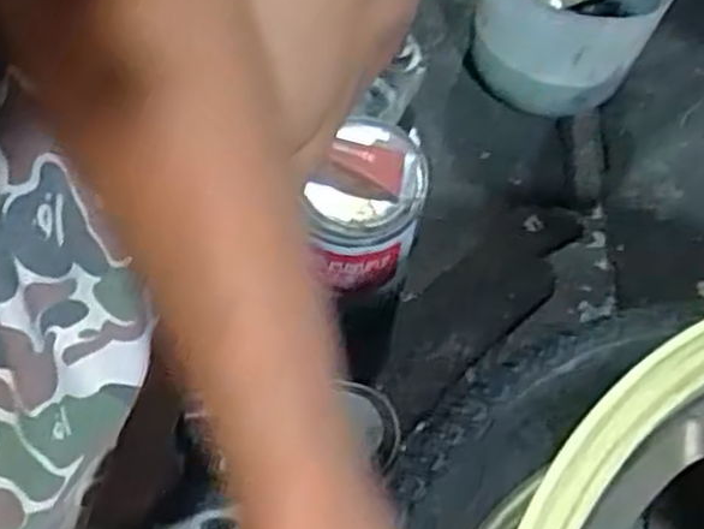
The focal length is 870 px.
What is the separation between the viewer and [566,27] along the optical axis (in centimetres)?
68.6

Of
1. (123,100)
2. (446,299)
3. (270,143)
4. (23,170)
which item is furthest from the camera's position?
(446,299)

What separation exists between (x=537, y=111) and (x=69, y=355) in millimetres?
548

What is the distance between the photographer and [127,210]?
25.6 cm

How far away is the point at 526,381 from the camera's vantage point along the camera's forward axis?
1.788ft

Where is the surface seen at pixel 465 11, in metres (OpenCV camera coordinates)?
(0.113, -0.251, 0.850)

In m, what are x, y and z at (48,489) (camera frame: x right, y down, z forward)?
(-0.124, 0.092, 0.366)

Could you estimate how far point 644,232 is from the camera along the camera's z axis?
0.77m

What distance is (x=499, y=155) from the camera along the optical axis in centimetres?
78.3

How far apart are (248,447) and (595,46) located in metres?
0.56

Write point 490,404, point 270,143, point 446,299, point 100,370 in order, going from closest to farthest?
point 270,143 → point 100,370 → point 490,404 → point 446,299

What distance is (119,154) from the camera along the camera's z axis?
0.24 m

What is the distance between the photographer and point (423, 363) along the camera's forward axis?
0.69 meters

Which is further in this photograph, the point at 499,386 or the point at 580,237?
the point at 580,237

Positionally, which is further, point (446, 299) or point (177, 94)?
point (446, 299)

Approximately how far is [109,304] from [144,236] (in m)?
0.09

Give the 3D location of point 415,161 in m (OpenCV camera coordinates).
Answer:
(0.046, -0.074, 0.625)

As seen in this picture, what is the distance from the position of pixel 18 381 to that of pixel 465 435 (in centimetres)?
28.7

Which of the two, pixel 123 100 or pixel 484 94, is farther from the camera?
pixel 484 94

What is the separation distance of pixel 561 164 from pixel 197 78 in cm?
59.4

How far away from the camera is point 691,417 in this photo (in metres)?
0.37

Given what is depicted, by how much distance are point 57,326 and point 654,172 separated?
600 mm

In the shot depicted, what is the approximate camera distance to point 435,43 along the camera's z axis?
850 mm
